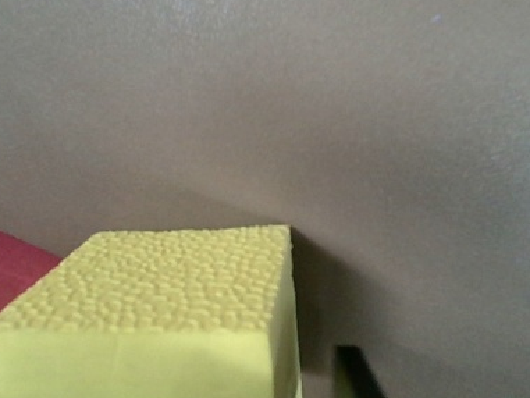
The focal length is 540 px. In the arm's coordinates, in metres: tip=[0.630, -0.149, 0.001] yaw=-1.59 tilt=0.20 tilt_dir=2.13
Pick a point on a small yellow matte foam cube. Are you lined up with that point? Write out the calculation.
Small yellow matte foam cube: at (145, 380)
Where the gripper would land: (198, 367)
Offset right in the image ~ 0.004 m
Offset up in the image ~ 0.034 m (measured in the arm's xy plane; from this camera angle, the point appears below the landing spot)
Image right, in the arm's axes = (cos(yaw), sin(yaw)) = (cos(-1.59), sin(-1.59)) = (-0.019, -1.000)
Image up, in the arm's axes = (-sin(yaw), cos(yaw)) = (1.000, -0.019)
Move = offset right * image right + offset up * image up = 0.004 * (-0.019, -1.000) + 0.034 * (1.000, -0.019) = (0.034, -0.005) m
New position = tip + move = (0.630, -0.149) + (0.034, -0.005) = (0.664, -0.154) m
Length of the move = sqrt(0.034**2 + (-0.005)**2) = 0.034 m
Lined up (within 0.02 m)? 0.034 >= 0.02, so no
